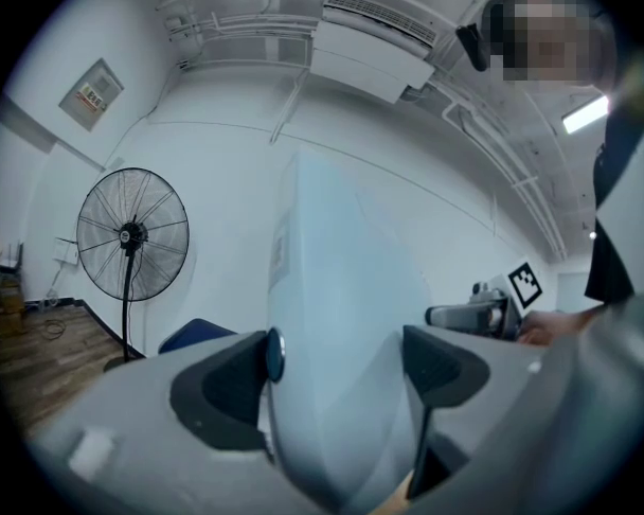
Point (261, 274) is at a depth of 1.2 m.
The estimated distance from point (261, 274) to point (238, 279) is 0.2 m.
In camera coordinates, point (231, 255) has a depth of 1.2 m.
